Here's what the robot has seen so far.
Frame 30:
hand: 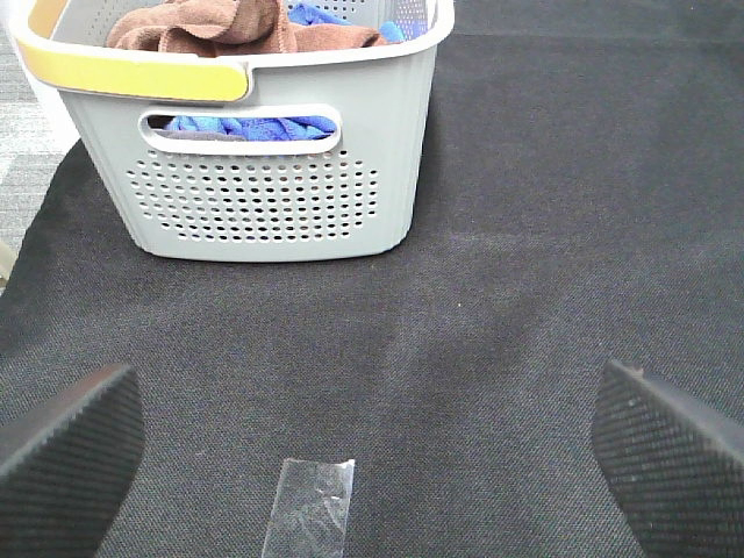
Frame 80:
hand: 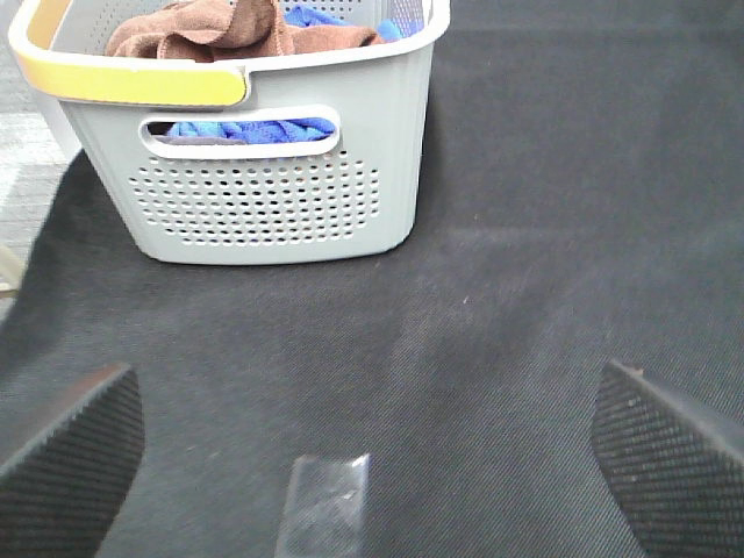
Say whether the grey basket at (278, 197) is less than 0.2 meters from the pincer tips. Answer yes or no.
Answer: No.
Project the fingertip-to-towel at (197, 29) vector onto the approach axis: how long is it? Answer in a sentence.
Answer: The approach-axis offset between the TCP and the towel at (197, 29) is 0.385 meters.
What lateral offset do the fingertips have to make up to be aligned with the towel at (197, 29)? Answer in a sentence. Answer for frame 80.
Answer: The side offset from the fingertips to the towel at (197, 29) works out to 0.130 meters to the left.
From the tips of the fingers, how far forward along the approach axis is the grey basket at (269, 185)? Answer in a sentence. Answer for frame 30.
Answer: The fingertips would draw even with the grey basket at (269, 185) after a forward move of 0.283 meters.
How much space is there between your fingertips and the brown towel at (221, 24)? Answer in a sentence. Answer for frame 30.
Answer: The gap from the gripper tips to the brown towel at (221, 24) is around 0.379 meters.
